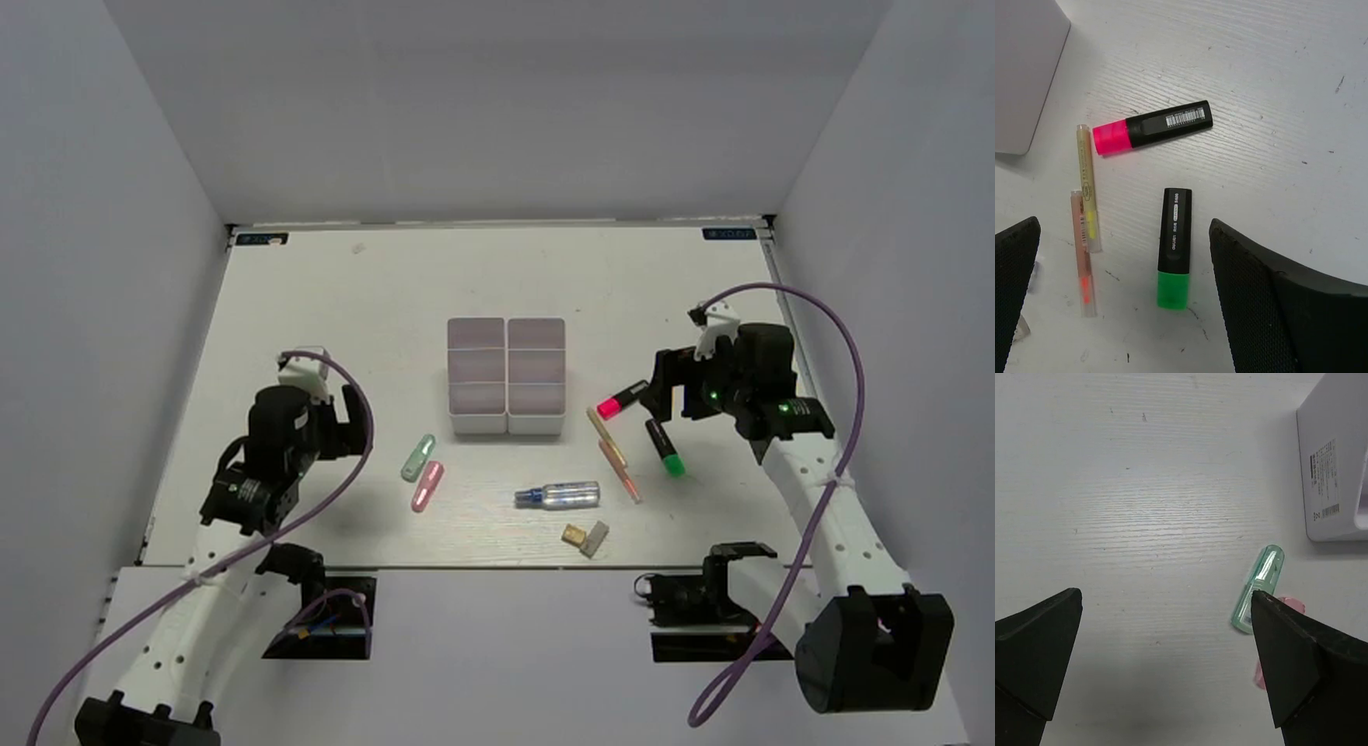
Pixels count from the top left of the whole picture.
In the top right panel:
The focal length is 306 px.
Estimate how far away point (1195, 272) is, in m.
0.271
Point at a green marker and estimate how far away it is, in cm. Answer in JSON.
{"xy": [1174, 247], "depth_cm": 26.0}
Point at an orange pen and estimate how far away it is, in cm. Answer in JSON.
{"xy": [1082, 268], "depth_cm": 28.6}
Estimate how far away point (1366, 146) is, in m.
0.241
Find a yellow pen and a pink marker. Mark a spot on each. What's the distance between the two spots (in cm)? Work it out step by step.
Yellow pen: at (1087, 187), depth ≈ 28.3 cm
Pink marker: at (1152, 127), depth ≈ 26.2 cm
Offset in the image plane ≈ 7.8 cm
Depth offset = 28.3 − 26.2 = 2.1 cm
Straight-line distance = √(offset in the image plane² + depth offset²) = √(7.8² + 2.1²) = 8.1 cm
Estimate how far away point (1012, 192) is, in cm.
30.7
